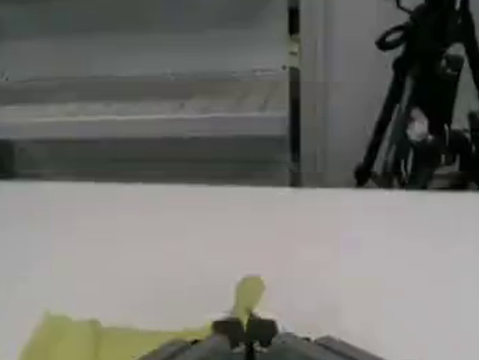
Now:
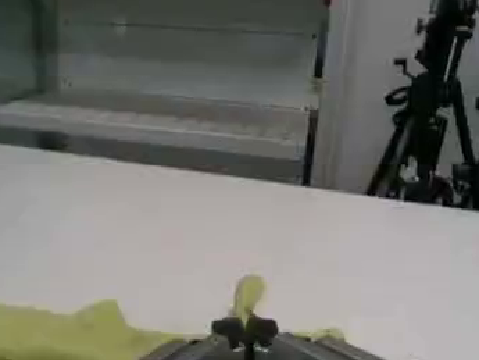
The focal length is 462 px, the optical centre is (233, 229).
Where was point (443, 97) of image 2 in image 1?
[455, 33]
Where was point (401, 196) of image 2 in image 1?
[409, 163]
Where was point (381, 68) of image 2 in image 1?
[368, 4]
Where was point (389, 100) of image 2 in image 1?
[382, 44]
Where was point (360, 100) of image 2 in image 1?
[346, 49]
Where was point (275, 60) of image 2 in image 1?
[241, 14]
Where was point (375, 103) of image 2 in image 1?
[364, 50]
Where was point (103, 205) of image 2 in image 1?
out of view
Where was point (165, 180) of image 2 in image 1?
[100, 204]
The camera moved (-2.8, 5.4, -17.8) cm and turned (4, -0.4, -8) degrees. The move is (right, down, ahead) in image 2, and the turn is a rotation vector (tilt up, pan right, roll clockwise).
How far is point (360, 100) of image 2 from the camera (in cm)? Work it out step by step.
Same point in image 1: (346, 49)
Lens distortion: small
With the camera's turn undone = (346, 49) rotated by (-4, 0.4, 8) degrees = (368, 102)
Parallax in x = 368 − 360 = 8 px, too small to triangulate
Depth by eye ≈ 137.5 cm
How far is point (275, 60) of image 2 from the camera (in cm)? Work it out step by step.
Same point in image 1: (241, 14)
Lens distortion: small
With the camera's turn undone = (241, 14) rotated by (-4, 0.4, 8) degrees = (271, 55)
Parallax in y = 55 − 60 = -5 px, too small to triangulate
Depth by eye ≈ 130.3 cm
